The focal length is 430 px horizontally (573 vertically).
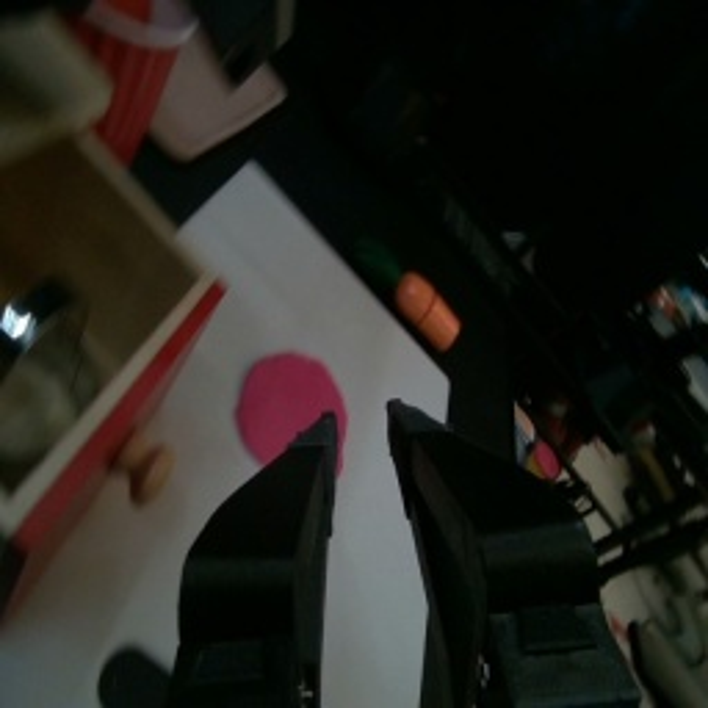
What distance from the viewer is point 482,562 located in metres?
0.074

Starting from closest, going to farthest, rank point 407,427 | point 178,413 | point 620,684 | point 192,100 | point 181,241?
point 620,684, point 407,427, point 181,241, point 178,413, point 192,100

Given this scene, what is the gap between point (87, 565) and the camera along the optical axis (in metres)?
0.179

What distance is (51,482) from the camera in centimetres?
11.4

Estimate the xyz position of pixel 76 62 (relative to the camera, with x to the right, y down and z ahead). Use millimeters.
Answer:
(-105, -84, 160)

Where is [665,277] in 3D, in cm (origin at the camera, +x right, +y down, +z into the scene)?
(53.2, -10.6, 73.8)

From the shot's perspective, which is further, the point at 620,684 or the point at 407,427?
the point at 407,427

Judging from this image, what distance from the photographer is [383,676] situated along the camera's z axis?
246mm

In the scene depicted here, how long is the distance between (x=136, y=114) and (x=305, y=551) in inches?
8.21

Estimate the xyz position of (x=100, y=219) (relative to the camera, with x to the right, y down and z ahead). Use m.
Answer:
(-0.102, -0.042, 0.171)

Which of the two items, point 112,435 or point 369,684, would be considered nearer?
point 112,435

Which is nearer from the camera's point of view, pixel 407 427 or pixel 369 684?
pixel 407 427

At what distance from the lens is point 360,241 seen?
410 millimetres

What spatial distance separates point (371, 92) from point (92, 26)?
0.336 m

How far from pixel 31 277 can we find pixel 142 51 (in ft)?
0.299

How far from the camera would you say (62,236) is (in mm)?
177

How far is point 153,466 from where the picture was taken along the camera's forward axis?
0.181m

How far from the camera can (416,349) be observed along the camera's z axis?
0.413 meters

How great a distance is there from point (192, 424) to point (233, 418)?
2.5 centimetres

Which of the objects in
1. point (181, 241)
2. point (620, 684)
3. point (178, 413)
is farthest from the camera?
point (178, 413)

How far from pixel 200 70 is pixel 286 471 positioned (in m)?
0.360

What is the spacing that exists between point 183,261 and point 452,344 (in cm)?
34.1

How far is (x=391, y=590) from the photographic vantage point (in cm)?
27.5
